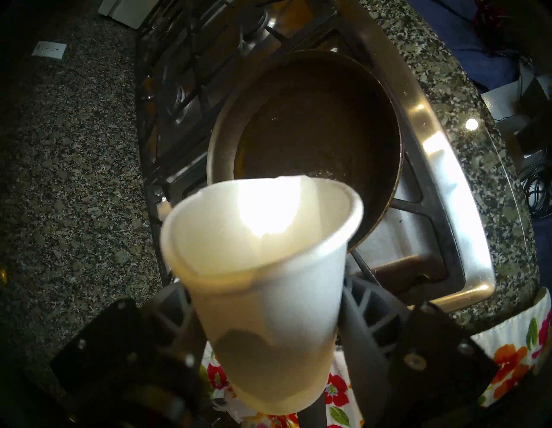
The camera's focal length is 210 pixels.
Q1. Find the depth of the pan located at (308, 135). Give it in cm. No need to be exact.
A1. approx. 21 centimeters

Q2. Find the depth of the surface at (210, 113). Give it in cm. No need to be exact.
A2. approx. 31 centimeters

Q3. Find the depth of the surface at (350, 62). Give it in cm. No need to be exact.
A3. approx. 16 centimeters

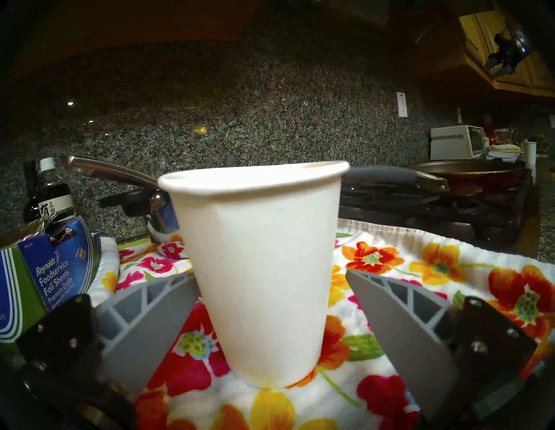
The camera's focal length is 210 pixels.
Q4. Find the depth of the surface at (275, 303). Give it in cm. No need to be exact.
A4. approx. 7 centimeters

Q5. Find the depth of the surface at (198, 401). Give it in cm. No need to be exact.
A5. approx. 9 centimeters

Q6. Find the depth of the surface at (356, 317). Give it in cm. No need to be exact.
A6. approx. 14 centimeters

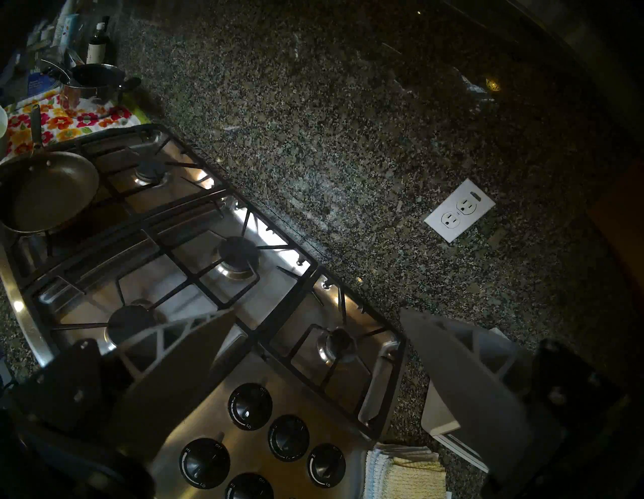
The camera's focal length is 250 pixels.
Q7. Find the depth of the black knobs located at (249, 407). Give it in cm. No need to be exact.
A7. approx. 34 centimeters

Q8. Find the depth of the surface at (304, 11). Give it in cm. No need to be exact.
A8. approx. 39 centimeters

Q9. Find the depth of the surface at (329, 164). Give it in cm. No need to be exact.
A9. approx. 52 centimeters

